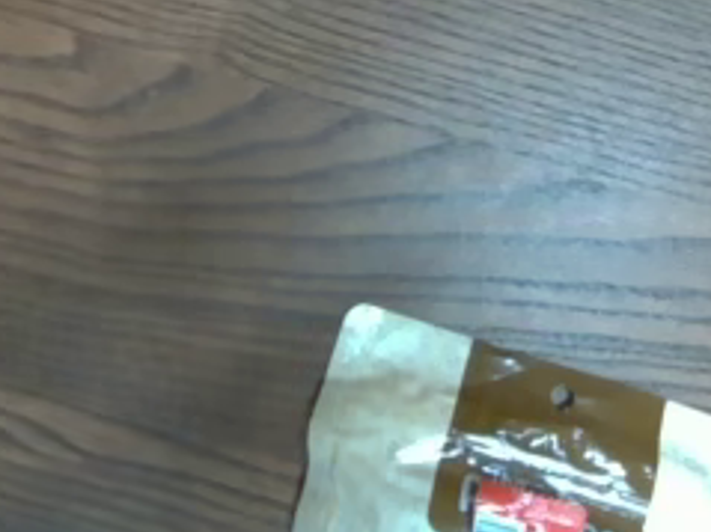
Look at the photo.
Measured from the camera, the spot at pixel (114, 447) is 0.332 meters away.
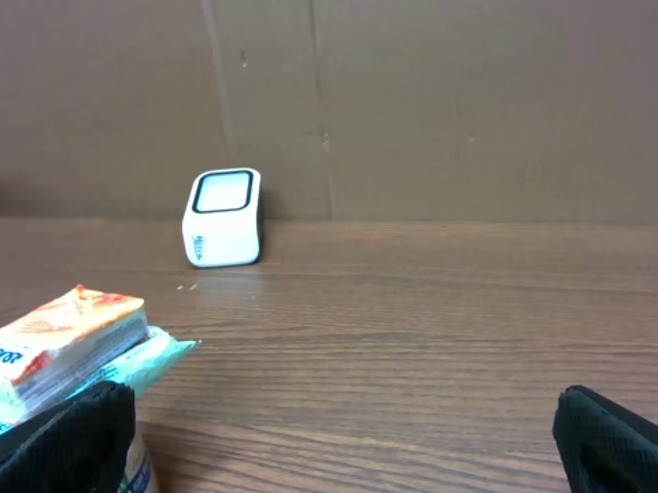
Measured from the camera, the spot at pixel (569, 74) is 0.504 meters away.
